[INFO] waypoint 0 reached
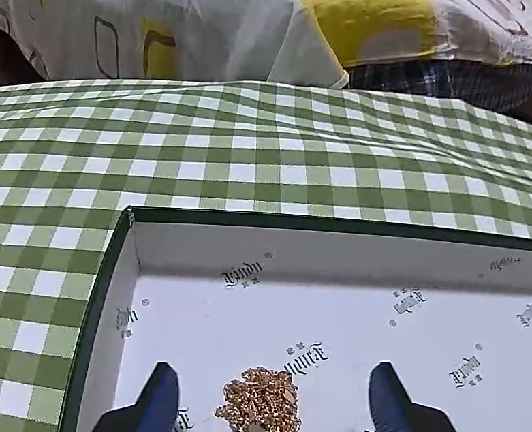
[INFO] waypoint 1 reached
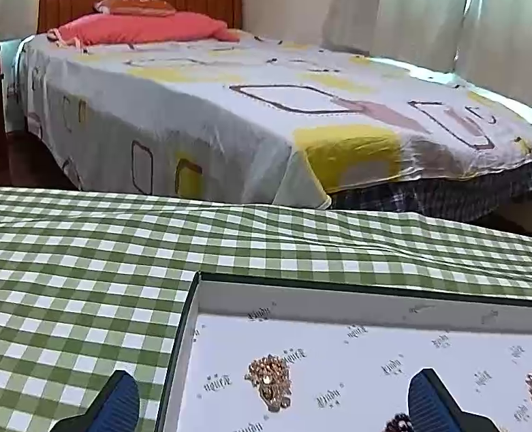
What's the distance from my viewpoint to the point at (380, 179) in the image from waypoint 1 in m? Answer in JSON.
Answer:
{"value_m": 0.634}
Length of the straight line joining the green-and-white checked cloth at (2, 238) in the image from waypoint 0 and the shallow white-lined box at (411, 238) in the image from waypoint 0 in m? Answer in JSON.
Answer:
{"value_m": 0.198}
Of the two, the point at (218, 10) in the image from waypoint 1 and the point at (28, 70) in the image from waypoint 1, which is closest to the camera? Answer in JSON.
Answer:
{"value": "point at (28, 70) in the image from waypoint 1"}
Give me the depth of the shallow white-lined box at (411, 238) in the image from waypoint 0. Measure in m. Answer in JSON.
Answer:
{"value_m": 0.172}
